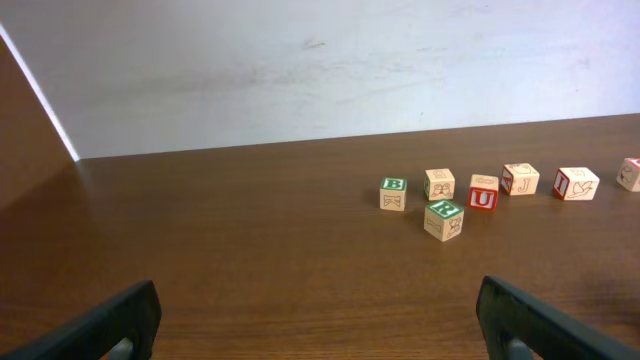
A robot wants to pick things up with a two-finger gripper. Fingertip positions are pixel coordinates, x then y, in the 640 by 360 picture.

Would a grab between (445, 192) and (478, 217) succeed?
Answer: No

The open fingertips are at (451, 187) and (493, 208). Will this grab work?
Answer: No

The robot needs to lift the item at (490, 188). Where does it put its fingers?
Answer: [[459, 194], [505, 201]]

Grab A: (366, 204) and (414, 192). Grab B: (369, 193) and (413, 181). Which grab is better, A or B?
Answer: A

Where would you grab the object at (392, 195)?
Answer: [[373, 198], [414, 202]]

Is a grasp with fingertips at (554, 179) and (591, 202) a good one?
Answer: Yes

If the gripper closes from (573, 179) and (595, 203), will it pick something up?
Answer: Yes

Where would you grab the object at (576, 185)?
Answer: [[548, 190], [597, 190]]

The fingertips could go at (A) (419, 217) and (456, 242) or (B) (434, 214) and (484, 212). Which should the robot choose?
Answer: A

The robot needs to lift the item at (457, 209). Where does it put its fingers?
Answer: [[407, 216], [479, 241]]

